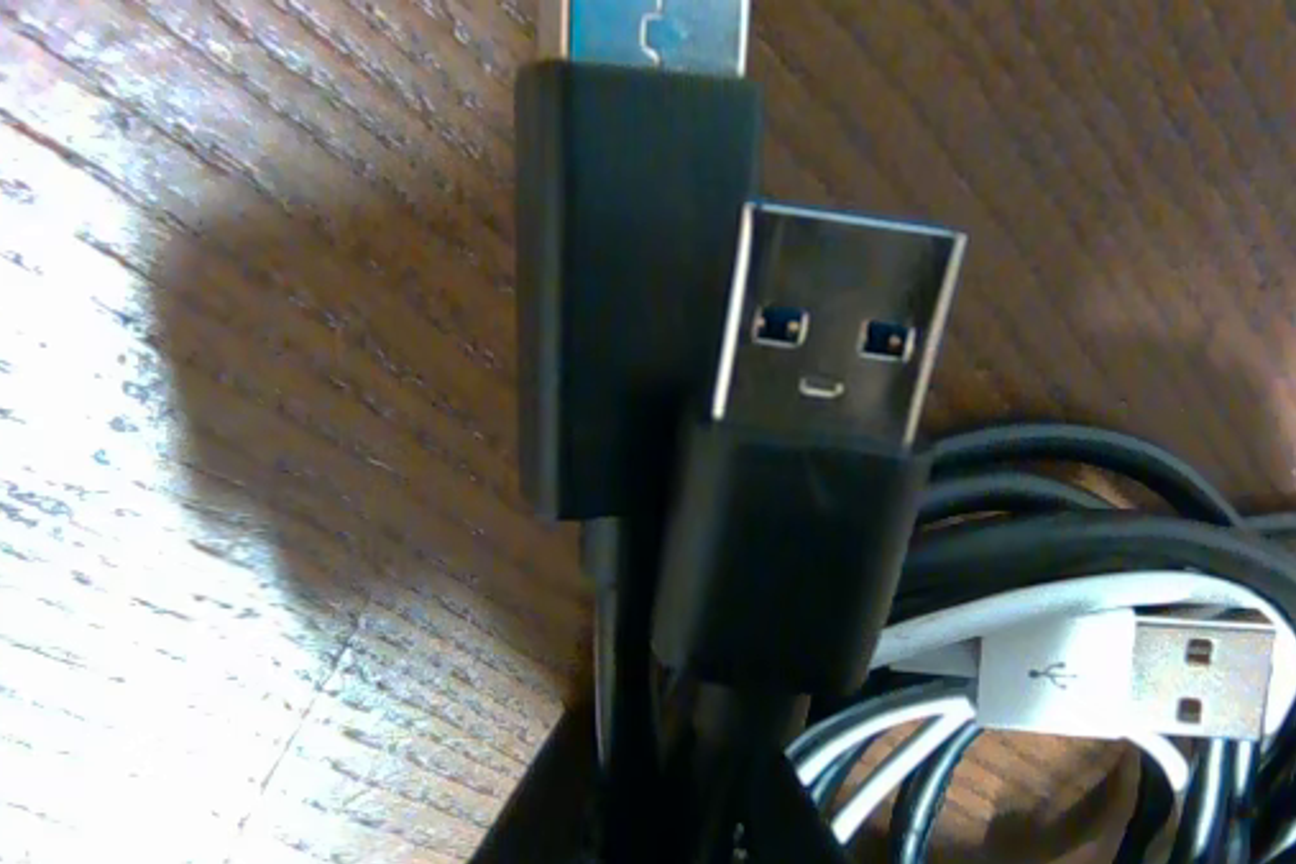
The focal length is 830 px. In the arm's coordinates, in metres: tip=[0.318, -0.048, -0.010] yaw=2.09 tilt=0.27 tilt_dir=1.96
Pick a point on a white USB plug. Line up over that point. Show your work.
White USB plug: pixel (1131, 671)
Spot straight below the gripper: (654, 755)
Error right in the picture ≈ 0.051 m
Error up in the picture ≈ 0.011 m
Picture right, in the arm's axes = (cos(yaw), sin(yaw)) = (cos(2.09), sin(2.09)) = (-0.496, 0.868)
Picture up, in the arm's axes = (-sin(yaw), cos(yaw)) = (-0.868, -0.496)
Move = error right · picture right + error up · picture up = 0.051 · (-0.496, 0.868) + 0.011 · (-0.868, -0.496) = (-0.035, 0.039) m
Goal = tip + move = (0.318, -0.048) + (-0.035, 0.039) = (0.283, -0.009) m
Length of the move = √((-0.035)² + 0.039²) = 0.052 m
Already lined up (within 0.02 m)? 0.052 ≥ 0.02, so no
